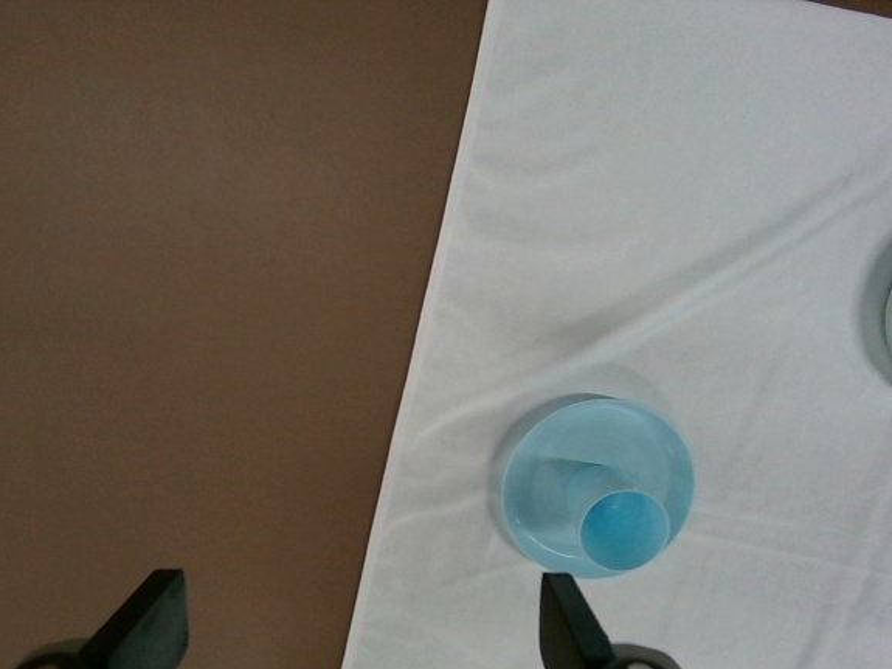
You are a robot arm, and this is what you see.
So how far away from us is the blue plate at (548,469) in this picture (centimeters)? 58.1cm
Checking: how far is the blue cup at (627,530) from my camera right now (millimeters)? 539mm
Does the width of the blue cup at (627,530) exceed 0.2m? no
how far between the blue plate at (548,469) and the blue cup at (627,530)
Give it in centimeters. 8.9cm
